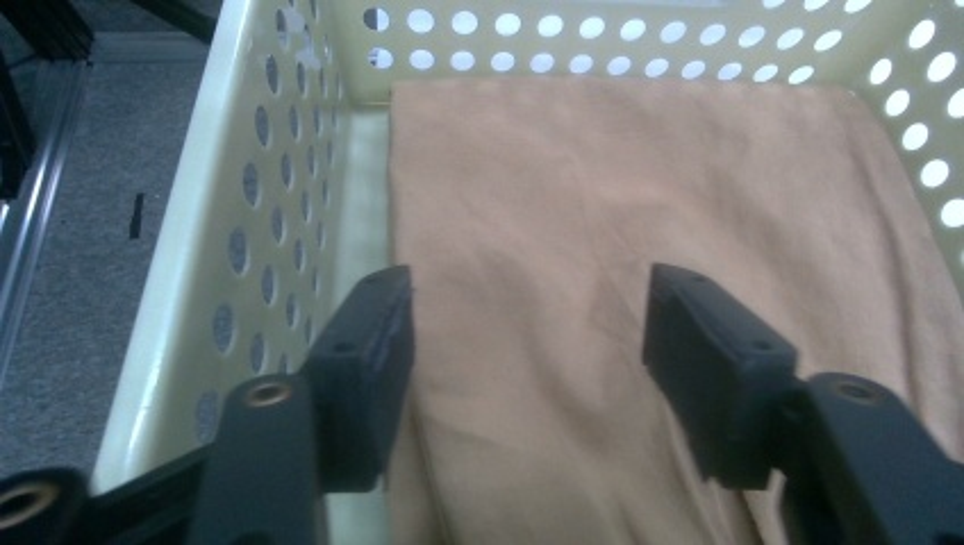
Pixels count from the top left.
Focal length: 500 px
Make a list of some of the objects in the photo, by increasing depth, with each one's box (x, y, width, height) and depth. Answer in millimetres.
1. light green plastic basket: [95, 0, 869, 491]; 111 mm
2. brown cloth: [389, 77, 575, 468]; 164 mm

